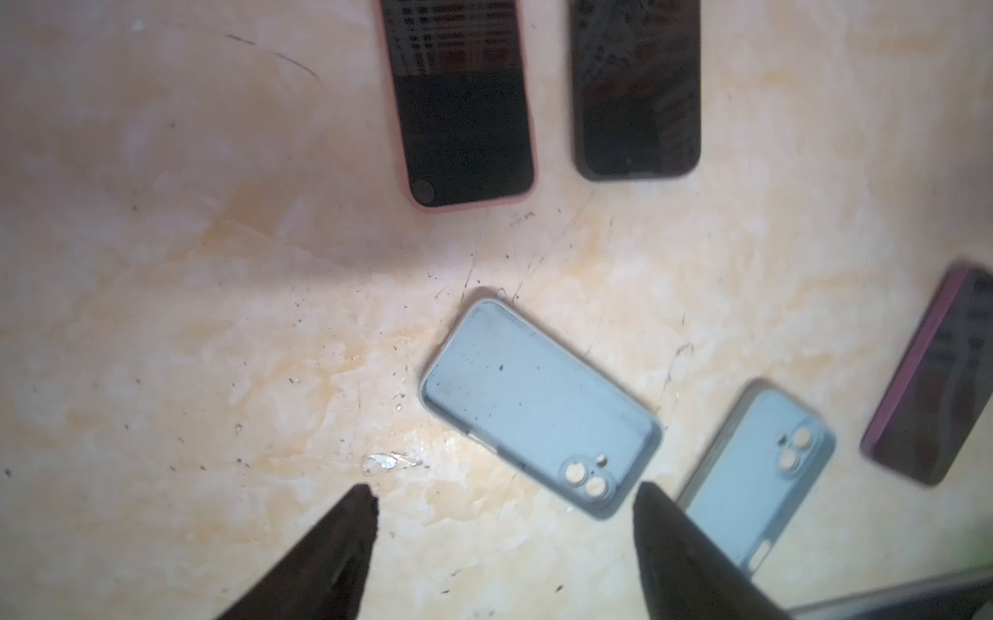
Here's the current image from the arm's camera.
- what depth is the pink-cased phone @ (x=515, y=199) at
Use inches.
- Roughly 8 in
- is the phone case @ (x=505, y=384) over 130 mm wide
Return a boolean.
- False
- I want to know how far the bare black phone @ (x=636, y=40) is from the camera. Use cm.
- Roughly 19 cm
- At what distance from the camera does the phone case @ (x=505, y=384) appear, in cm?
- Roughly 22 cm
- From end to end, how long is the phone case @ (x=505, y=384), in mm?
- Roughly 154 mm
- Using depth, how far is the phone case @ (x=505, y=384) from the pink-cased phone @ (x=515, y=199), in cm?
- Roughly 10 cm
